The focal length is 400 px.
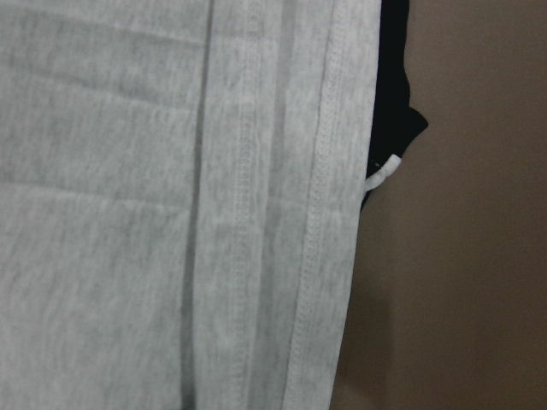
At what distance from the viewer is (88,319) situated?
0.143 meters

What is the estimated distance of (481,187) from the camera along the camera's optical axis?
18.1 centimetres

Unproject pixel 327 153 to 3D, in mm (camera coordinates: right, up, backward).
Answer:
(21, 20, -159)

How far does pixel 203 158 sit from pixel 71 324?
77mm

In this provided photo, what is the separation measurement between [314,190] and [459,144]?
75 millimetres

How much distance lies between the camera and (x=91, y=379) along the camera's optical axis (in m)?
0.142

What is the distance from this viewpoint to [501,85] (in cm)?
18.6

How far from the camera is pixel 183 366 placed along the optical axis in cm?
14.8

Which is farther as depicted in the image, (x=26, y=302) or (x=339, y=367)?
(x=339, y=367)

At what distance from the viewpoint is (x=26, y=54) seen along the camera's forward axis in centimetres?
14.7

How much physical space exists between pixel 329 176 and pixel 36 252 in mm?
112

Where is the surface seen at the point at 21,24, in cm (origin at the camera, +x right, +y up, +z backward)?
(-9.5, 6.7, -14.7)

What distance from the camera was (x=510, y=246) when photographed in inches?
7.17

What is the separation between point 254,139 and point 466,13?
0.120 m

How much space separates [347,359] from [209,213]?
0.273ft

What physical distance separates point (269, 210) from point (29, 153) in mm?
91

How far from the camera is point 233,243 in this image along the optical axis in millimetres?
152

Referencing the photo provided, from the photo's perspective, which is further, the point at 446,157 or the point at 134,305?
the point at 446,157

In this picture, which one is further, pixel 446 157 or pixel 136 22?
pixel 446 157

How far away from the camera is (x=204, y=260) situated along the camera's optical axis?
0.492 ft

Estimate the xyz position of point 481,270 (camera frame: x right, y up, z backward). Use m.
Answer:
(0.094, -0.030, -0.179)
